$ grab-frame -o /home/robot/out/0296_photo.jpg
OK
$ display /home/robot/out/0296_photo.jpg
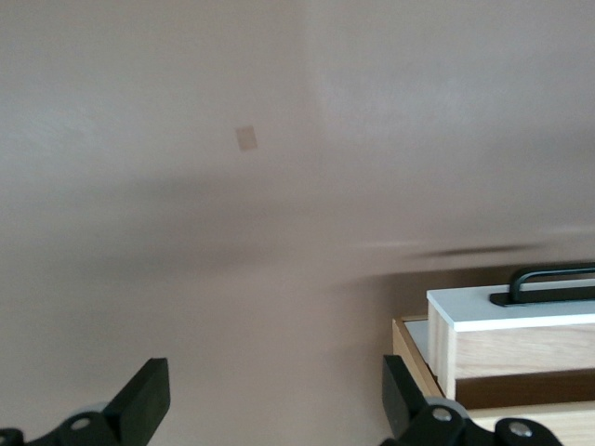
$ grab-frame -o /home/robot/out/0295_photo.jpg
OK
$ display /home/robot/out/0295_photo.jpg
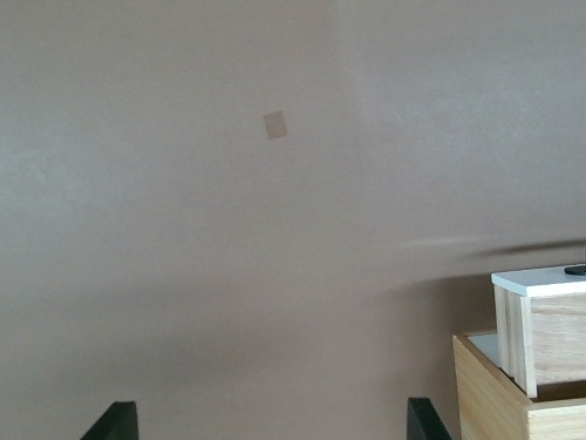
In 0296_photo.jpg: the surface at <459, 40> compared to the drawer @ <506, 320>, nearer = the drawer @ <506, 320>
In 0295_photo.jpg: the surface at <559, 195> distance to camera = 536 mm
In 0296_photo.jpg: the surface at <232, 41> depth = 445 mm
